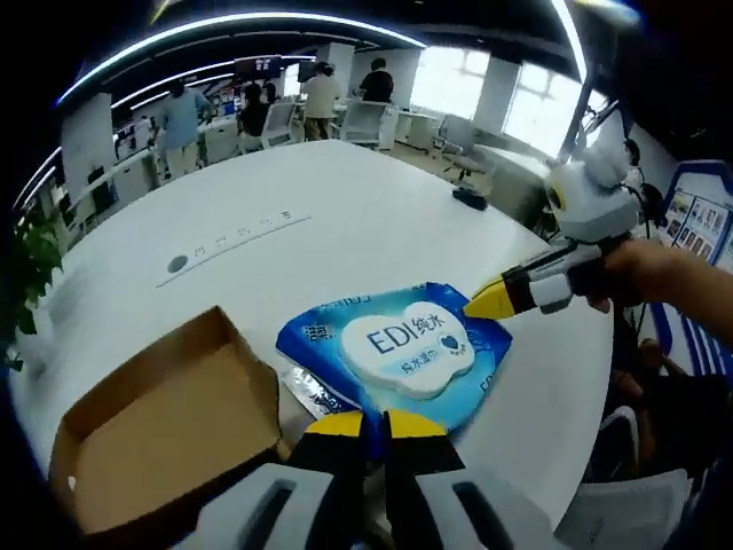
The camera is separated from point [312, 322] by 131 millimeters.
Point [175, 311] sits 231 millimeters from the camera.
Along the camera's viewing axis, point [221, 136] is 1742 millimeters out.
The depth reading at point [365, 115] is 1902 millimeters.
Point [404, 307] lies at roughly 181 millimeters from the camera.
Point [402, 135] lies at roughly 3740 millimeters from the camera.
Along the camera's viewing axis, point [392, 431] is 88 millimeters out.
